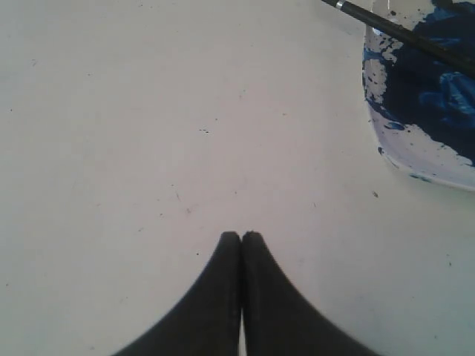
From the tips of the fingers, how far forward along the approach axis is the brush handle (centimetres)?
19.5 centimetres

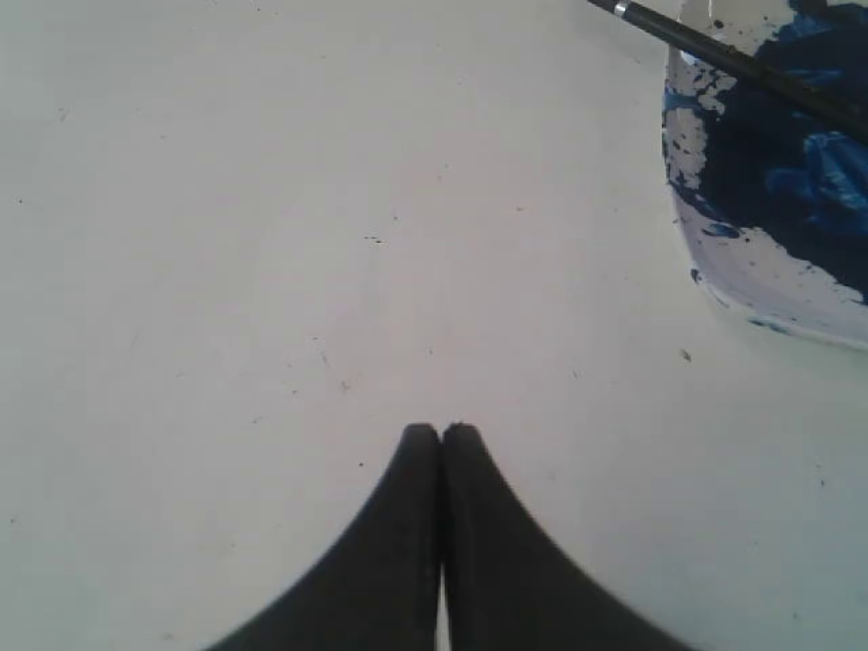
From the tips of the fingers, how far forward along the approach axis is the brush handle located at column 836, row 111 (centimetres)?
19.8 centimetres

